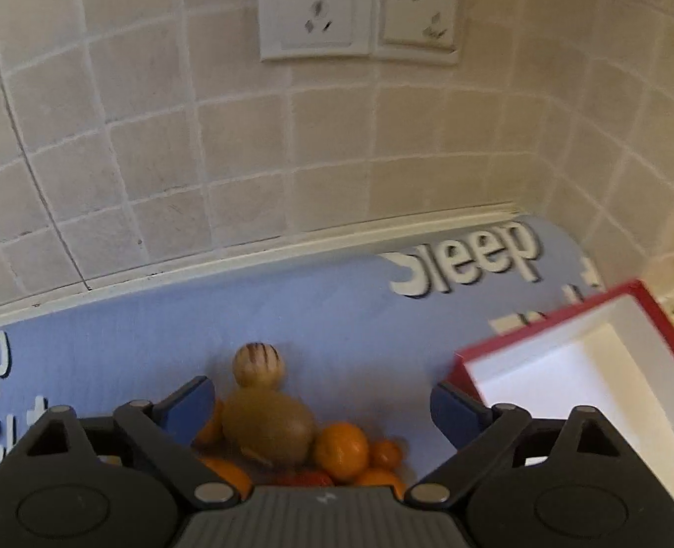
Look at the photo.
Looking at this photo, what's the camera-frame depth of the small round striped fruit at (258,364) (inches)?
About 10 inches.

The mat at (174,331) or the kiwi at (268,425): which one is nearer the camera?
The kiwi.

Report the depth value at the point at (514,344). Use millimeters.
I'd estimate 246 millimeters.

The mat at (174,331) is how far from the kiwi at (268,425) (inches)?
~6 inches

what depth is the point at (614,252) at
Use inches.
I'd estimate 12 inches.

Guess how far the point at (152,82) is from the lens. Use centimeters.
Roughly 22 centimeters from the viewpoint.

